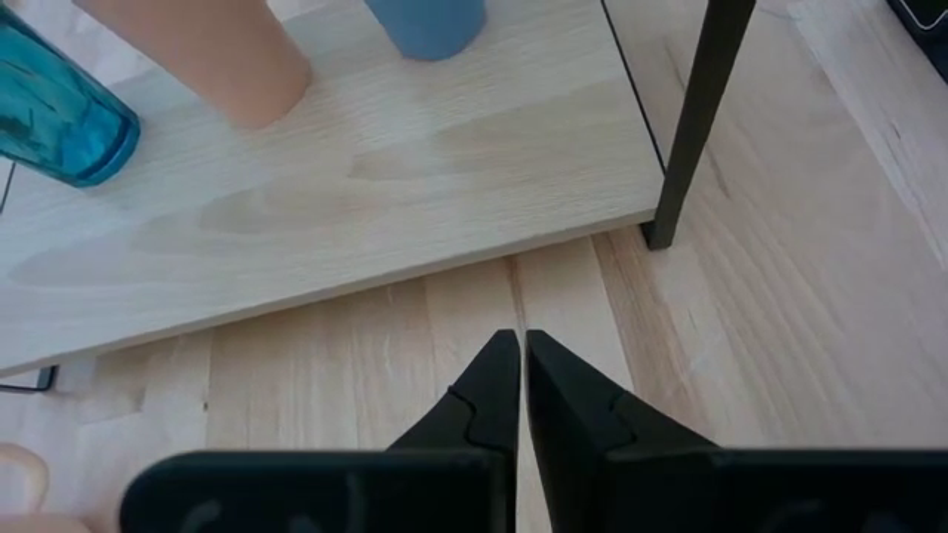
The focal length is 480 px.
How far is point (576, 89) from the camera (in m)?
0.24
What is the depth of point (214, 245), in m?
0.27
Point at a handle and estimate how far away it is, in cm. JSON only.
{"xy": [24, 456], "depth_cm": 26.7}
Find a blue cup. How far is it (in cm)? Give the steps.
Pixel: (433, 27)
Endpoints: (385, 30), (480, 30)
Apparent size = 480 - 385 = 95 px
True size ≈ 5.0 cm
Distance = focal length · true size / apparent size = 480 · 5.0 / 95 = 25.3 cm
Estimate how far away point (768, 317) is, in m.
0.23
